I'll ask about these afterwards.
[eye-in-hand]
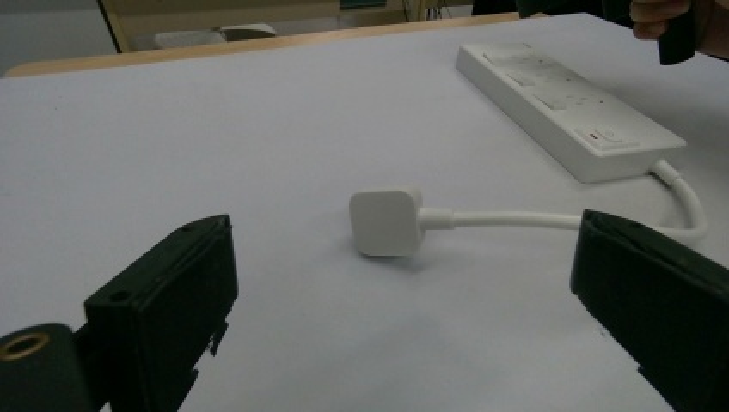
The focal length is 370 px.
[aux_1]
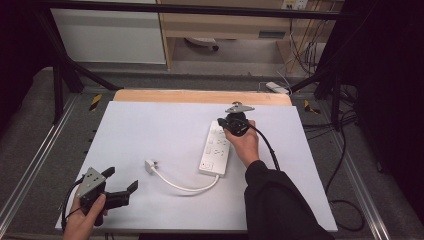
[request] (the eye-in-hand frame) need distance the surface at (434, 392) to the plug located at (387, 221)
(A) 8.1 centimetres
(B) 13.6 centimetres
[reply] (A) 8.1 centimetres
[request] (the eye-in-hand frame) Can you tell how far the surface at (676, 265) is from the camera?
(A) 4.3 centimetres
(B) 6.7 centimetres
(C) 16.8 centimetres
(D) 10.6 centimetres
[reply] (B) 6.7 centimetres
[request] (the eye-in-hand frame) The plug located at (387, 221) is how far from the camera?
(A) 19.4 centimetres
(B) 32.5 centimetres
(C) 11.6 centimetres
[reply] (A) 19.4 centimetres
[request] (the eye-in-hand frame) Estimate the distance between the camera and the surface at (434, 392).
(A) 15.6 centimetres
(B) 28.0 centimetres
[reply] (A) 15.6 centimetres
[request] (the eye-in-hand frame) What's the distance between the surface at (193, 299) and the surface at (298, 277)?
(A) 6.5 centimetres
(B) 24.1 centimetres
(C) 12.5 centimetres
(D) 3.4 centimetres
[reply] (C) 12.5 centimetres
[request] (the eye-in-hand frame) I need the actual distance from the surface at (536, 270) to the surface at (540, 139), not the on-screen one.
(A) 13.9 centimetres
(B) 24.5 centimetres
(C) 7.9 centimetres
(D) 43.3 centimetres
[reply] (A) 13.9 centimetres
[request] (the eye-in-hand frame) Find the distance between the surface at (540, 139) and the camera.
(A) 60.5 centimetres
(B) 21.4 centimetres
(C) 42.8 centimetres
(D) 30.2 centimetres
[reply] (D) 30.2 centimetres
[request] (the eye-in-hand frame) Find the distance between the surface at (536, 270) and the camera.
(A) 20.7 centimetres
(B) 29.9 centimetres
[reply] (A) 20.7 centimetres
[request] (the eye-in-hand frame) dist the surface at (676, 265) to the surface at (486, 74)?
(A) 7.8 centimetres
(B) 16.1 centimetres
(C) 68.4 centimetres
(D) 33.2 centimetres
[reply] (D) 33.2 centimetres
